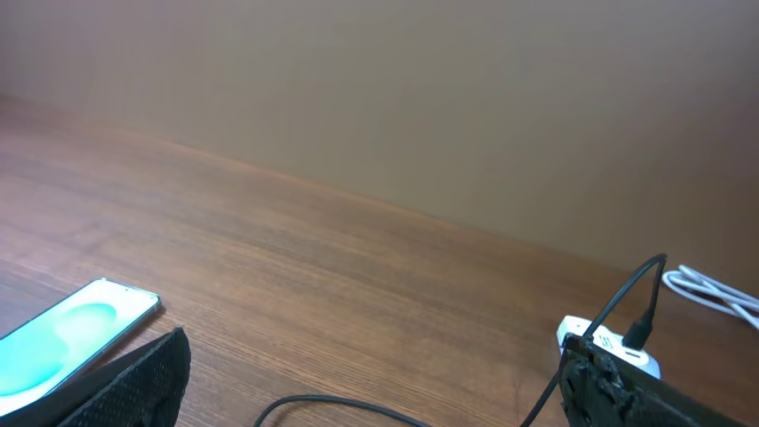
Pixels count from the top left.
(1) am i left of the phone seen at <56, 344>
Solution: no
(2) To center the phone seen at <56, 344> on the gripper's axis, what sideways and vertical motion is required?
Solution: left: 23.5 cm and down: 13.3 cm
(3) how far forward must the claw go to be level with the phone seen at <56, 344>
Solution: 14.0 cm
